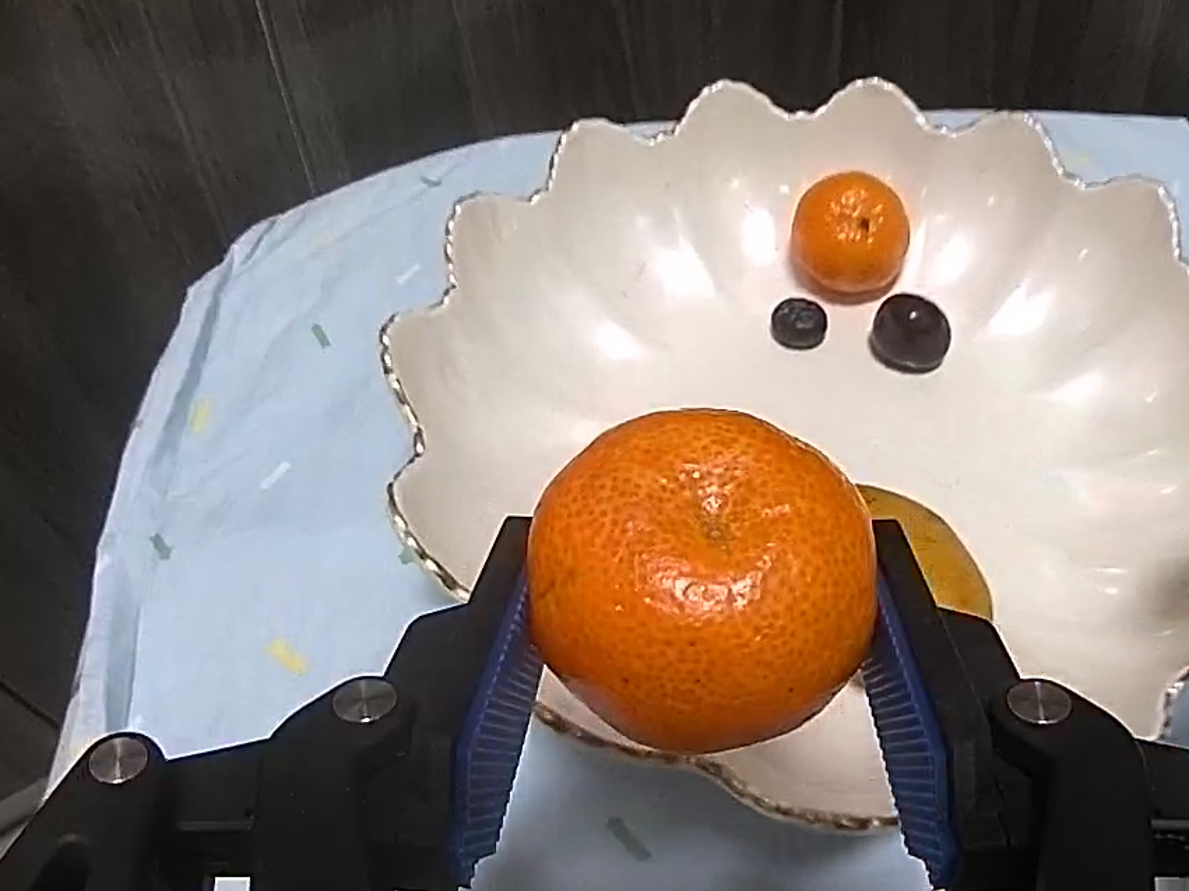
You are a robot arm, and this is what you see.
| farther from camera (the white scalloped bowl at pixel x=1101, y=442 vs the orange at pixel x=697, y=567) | the white scalloped bowl |
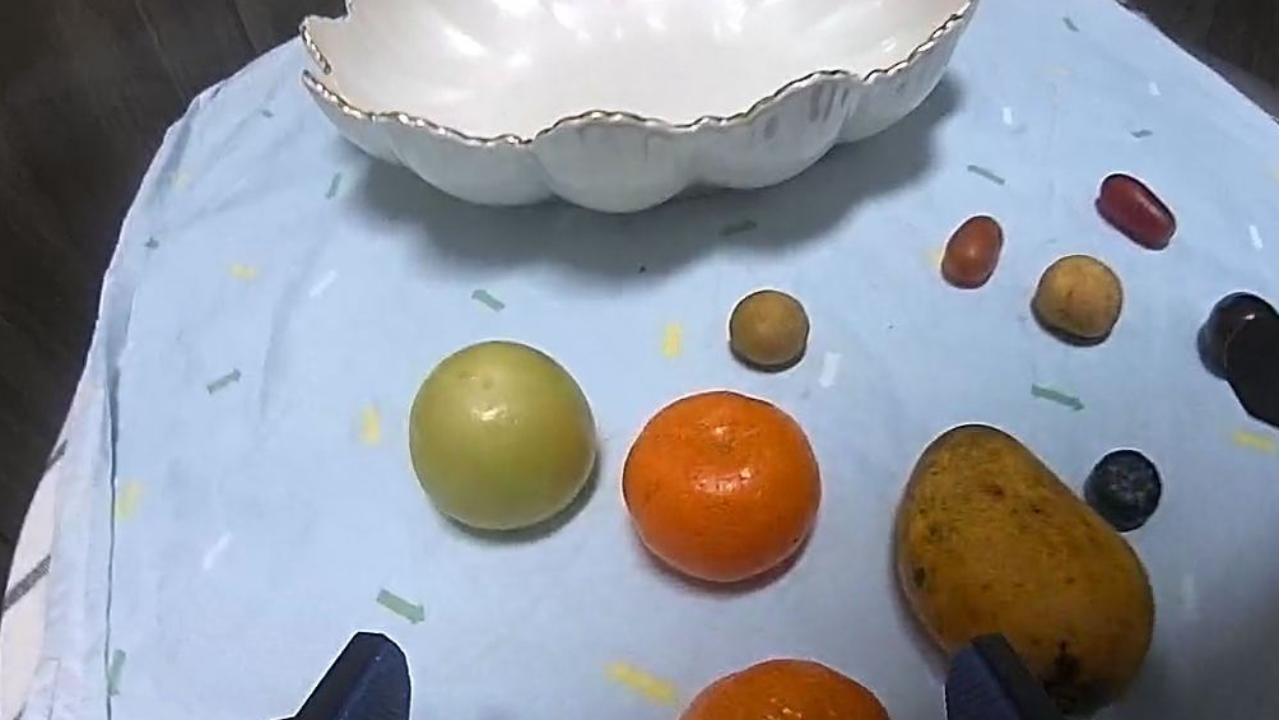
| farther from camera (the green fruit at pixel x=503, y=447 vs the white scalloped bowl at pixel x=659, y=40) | the white scalloped bowl |
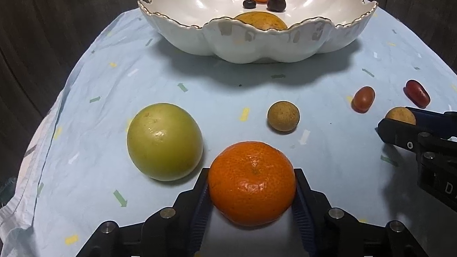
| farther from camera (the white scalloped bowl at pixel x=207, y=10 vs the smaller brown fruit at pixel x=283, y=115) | the white scalloped bowl |
